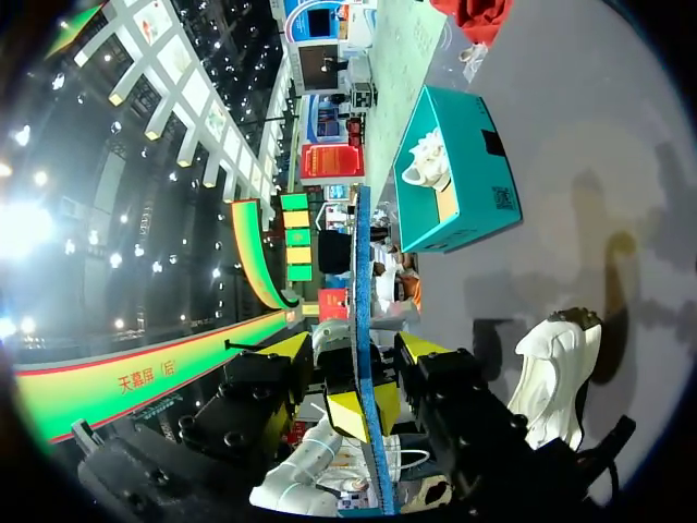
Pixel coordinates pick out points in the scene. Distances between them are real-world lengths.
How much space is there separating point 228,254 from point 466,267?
7.999 meters

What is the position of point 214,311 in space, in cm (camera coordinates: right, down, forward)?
(-454.3, 196.7, 635.8)

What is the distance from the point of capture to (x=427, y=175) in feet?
1.875

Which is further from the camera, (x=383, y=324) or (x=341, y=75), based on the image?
(x=341, y=75)

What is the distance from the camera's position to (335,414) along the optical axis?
125 millimetres

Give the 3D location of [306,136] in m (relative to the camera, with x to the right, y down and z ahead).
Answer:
(-1.682, -4.087, 7.460)

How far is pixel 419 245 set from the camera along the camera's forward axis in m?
0.559

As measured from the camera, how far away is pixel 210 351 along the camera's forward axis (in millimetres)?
5403

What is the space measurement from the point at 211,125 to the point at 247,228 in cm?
373.8

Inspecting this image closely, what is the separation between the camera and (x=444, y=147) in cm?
34.0

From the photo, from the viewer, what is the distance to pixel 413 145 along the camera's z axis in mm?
593

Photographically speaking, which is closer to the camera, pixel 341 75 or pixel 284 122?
pixel 341 75

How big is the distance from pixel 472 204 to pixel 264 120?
31.677 feet

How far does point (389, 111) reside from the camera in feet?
13.215

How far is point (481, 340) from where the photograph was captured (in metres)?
0.452

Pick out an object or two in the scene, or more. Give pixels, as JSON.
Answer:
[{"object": "insole", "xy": [362, 283]}, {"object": "shoe", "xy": [557, 371]}]

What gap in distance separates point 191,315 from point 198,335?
622mm

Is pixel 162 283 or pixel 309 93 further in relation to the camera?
pixel 309 93
